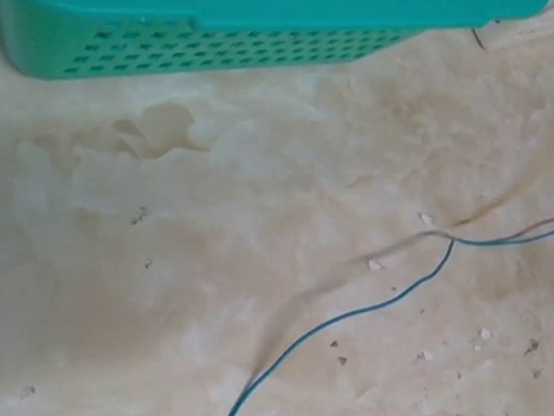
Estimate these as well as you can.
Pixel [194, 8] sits 182 millimetres from the camera.
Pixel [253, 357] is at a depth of 268 millimetres.
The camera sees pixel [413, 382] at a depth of 307 millimetres.
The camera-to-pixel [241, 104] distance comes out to 312 millimetres.
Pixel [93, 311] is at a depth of 240 millimetres.
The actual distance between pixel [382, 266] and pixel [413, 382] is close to 61 millimetres.
